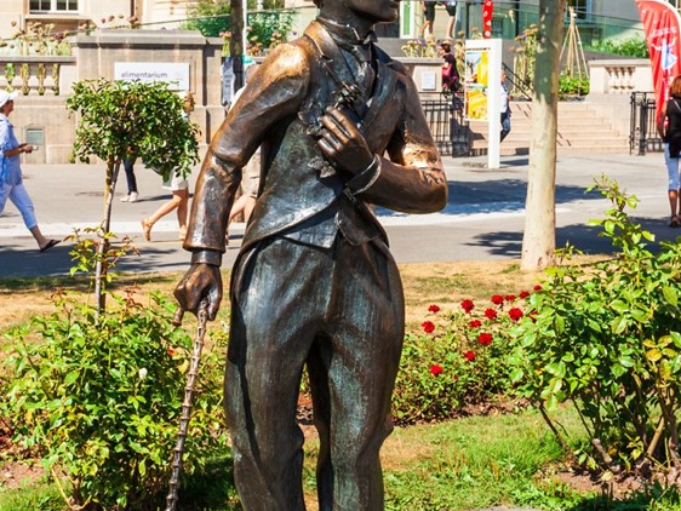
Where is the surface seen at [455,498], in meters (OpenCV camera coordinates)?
(0.49, 1.05, 6.19)

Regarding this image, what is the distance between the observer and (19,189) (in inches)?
547

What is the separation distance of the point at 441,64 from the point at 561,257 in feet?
62.6

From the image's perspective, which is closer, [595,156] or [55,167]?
[55,167]

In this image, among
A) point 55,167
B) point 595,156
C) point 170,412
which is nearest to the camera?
point 170,412

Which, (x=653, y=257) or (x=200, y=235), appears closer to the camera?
(x=200, y=235)

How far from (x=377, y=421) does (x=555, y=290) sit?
6.50 feet

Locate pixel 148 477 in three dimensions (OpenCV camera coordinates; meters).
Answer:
(-0.79, 0.92, 5.79)

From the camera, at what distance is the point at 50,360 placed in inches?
223

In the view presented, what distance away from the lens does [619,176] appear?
22.6 meters

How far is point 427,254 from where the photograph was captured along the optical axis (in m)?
13.8

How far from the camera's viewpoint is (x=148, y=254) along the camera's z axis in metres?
13.5

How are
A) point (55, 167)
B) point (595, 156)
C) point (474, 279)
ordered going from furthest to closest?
1. point (595, 156)
2. point (55, 167)
3. point (474, 279)

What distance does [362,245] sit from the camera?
4518 millimetres

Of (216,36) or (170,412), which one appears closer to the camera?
(170,412)

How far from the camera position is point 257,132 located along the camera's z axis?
4.43 metres

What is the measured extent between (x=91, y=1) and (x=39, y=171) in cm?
1789

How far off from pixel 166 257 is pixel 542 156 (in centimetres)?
368

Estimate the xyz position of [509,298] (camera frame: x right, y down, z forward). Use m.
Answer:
(0.90, 0.23, 7.55)

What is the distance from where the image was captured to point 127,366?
572 centimetres

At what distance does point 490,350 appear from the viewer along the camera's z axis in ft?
27.0

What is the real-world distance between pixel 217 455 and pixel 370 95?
2800 mm

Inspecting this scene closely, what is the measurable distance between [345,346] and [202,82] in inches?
791
